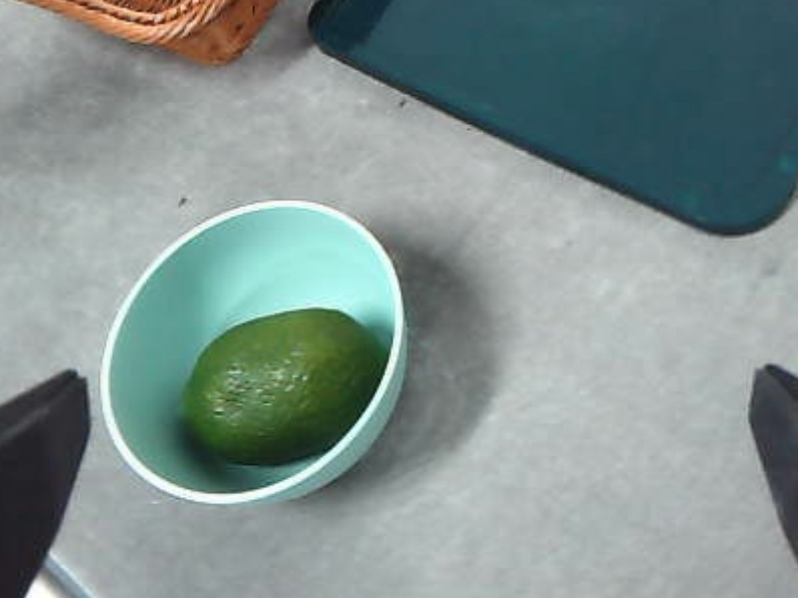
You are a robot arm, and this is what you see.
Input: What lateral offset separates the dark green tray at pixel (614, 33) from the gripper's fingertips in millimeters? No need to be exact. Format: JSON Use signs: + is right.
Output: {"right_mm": 95}
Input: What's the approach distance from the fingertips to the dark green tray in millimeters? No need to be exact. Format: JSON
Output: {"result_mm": 332}
